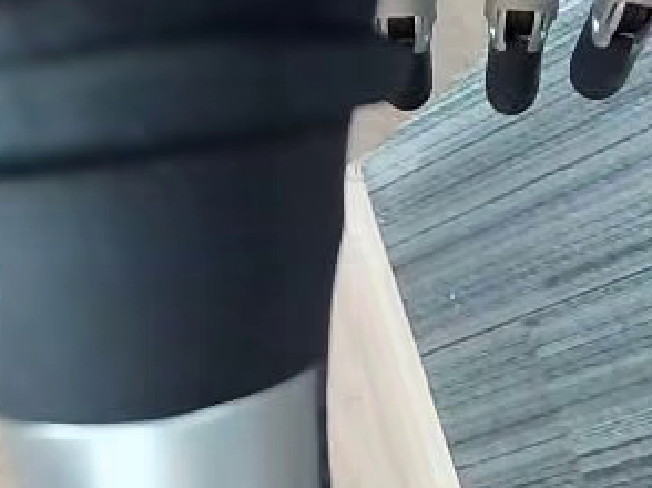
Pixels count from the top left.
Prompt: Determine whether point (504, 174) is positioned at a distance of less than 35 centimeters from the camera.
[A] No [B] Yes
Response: [A]

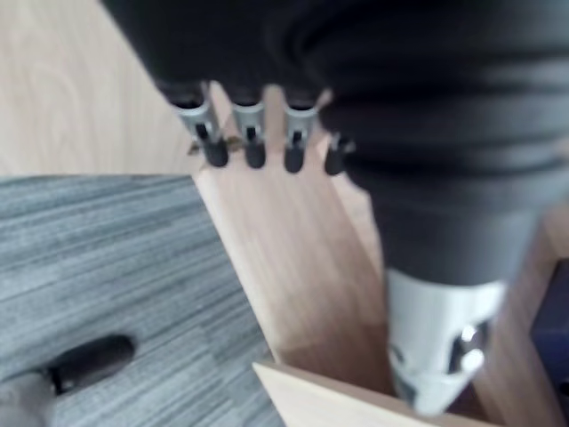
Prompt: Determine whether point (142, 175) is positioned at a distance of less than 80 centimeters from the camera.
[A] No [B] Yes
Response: [B]

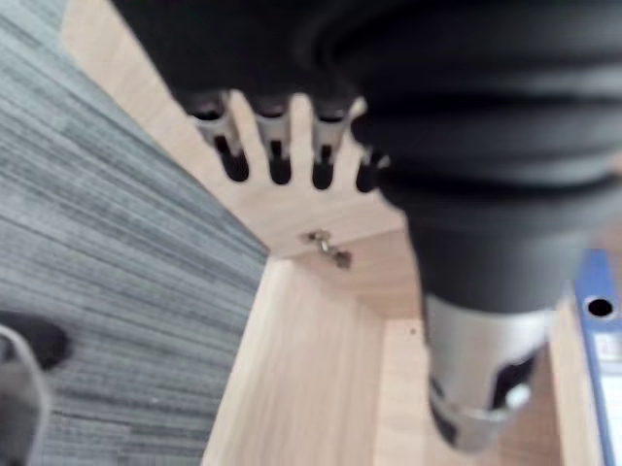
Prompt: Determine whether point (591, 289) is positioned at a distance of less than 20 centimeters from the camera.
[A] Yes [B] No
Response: [B]

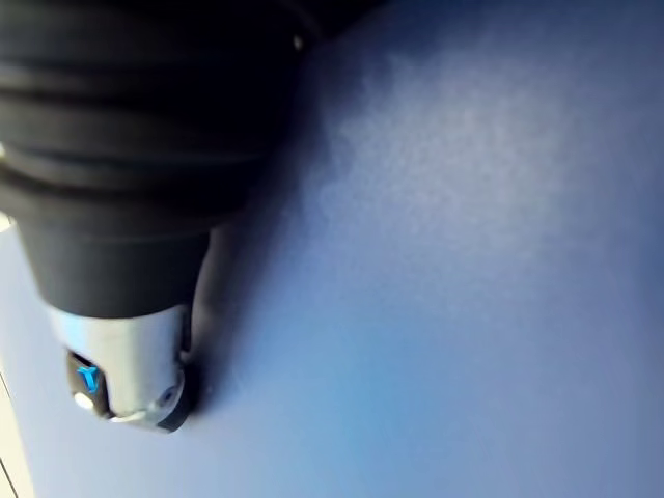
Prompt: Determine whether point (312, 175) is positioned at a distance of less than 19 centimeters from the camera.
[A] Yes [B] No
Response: [A]

